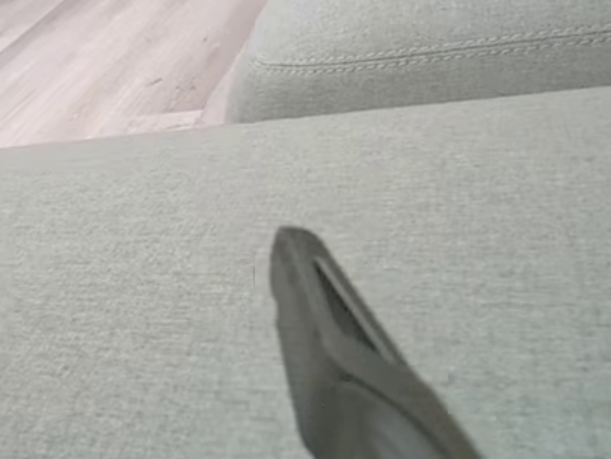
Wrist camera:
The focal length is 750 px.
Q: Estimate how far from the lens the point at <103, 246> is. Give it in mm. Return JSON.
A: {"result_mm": 277}
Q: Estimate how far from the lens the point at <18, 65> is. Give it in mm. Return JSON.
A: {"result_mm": 1664}
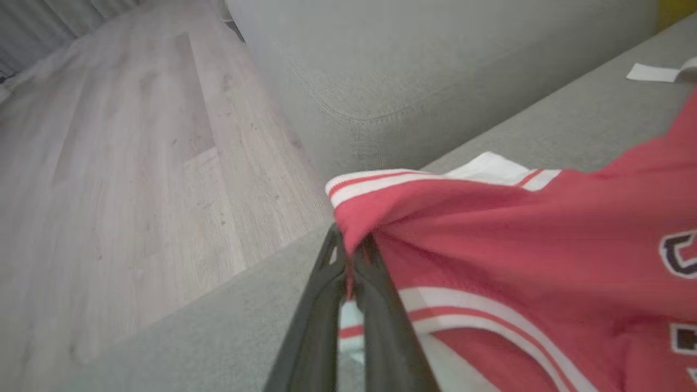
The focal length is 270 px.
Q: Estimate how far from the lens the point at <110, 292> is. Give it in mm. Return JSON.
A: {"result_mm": 671}
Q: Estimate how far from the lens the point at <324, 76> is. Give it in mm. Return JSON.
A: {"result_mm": 360}
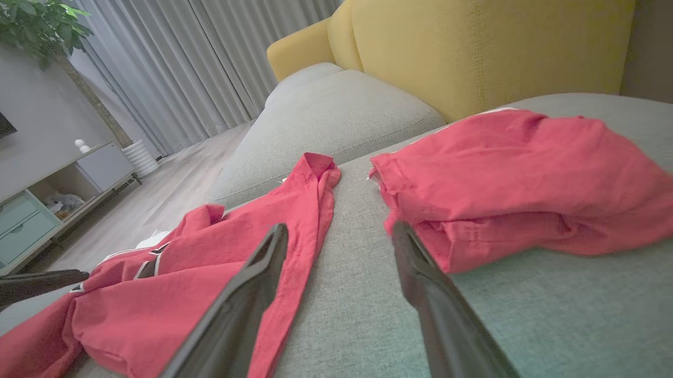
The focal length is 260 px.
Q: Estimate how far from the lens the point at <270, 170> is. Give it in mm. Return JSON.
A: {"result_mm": 547}
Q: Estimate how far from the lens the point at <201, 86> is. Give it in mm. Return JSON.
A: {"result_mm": 3162}
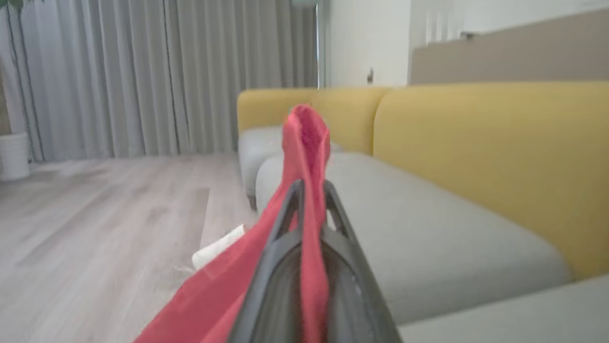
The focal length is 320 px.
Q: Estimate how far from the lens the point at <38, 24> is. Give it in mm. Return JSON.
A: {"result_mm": 2864}
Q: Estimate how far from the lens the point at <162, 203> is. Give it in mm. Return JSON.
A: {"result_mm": 1927}
